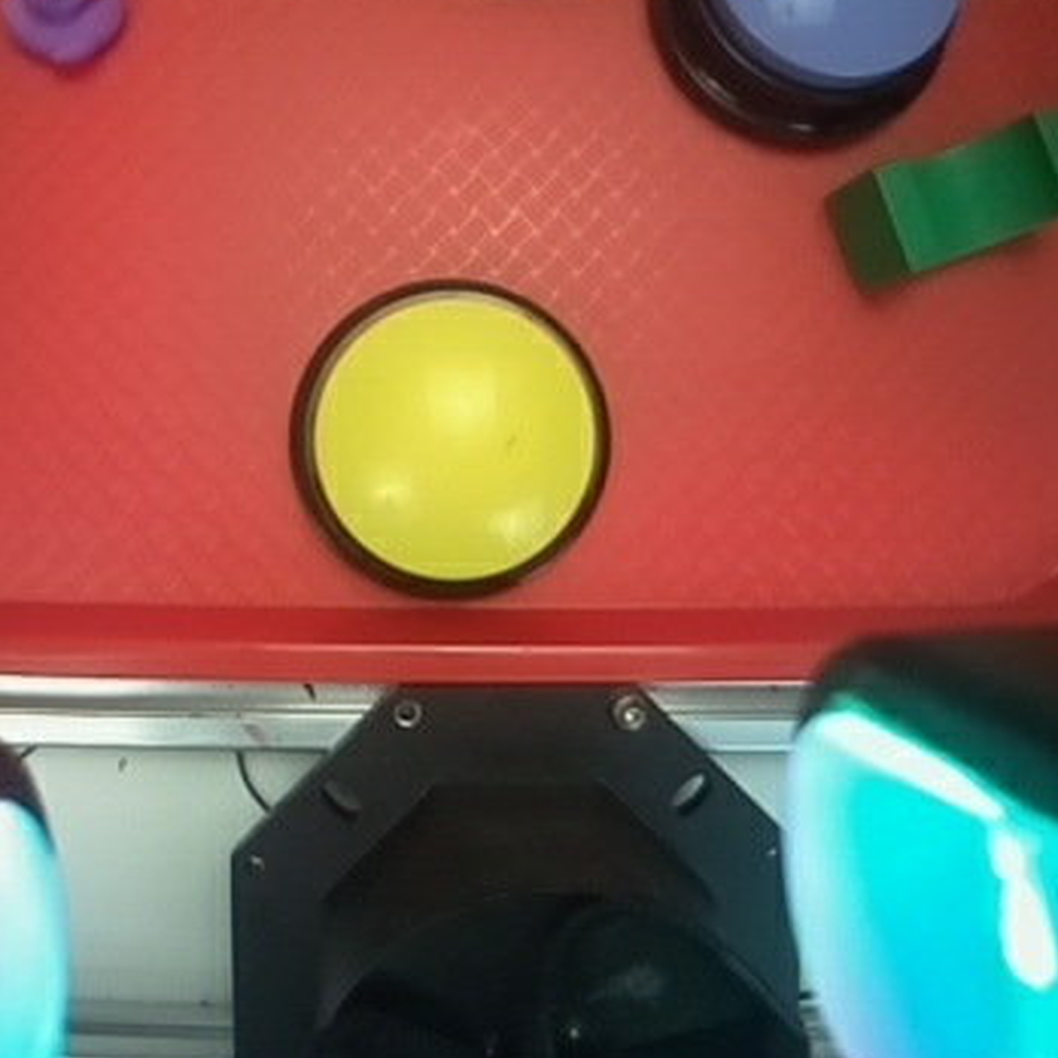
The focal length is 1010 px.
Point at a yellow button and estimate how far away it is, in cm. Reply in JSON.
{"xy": [454, 414], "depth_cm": 25.2}
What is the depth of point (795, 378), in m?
0.293
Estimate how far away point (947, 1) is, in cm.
27.0
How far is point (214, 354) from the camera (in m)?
0.289
